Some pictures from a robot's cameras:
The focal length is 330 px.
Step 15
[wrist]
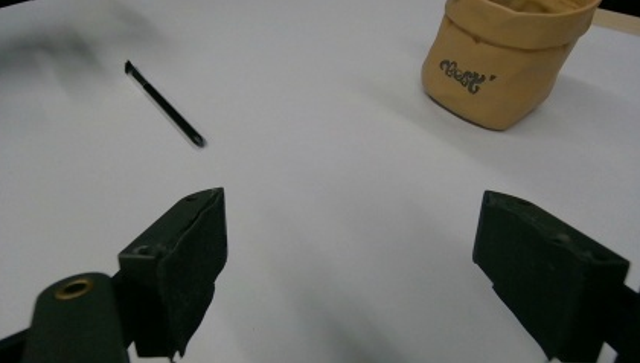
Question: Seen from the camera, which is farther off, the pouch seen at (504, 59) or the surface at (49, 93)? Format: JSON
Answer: {"answer": "surface at (49, 93)"}

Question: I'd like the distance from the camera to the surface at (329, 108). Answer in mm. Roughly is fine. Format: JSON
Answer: {"answer_mm": 248}

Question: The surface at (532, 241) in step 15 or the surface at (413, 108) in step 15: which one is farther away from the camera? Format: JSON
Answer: {"answer": "surface at (413, 108) in step 15"}

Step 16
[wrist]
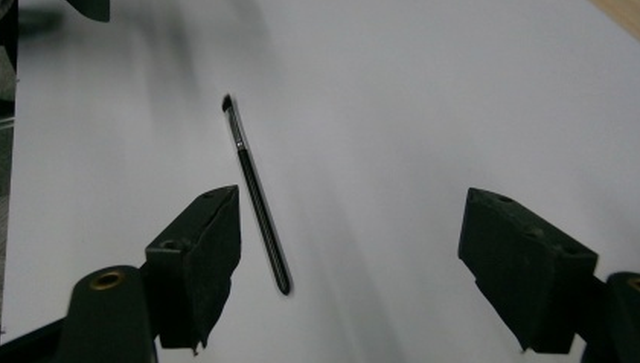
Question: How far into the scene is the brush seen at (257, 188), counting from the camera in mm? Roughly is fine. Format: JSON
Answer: {"answer_mm": 224}

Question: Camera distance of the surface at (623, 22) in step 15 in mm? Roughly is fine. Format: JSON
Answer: {"answer_mm": 352}

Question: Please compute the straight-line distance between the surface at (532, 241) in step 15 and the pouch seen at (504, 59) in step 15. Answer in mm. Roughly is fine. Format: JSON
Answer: {"answer_mm": 148}

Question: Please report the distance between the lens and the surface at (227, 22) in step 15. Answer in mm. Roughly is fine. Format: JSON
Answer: {"answer_mm": 365}

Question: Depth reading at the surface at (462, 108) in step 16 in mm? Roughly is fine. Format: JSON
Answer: {"answer_mm": 251}

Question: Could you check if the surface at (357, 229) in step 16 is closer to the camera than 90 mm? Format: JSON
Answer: {"answer": false}

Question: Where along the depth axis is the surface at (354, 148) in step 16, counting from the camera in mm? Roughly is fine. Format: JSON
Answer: {"answer_mm": 237}

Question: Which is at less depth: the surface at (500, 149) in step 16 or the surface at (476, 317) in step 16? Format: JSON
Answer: {"answer": "surface at (476, 317) in step 16"}

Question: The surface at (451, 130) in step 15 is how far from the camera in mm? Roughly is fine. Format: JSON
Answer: {"answer_mm": 222}

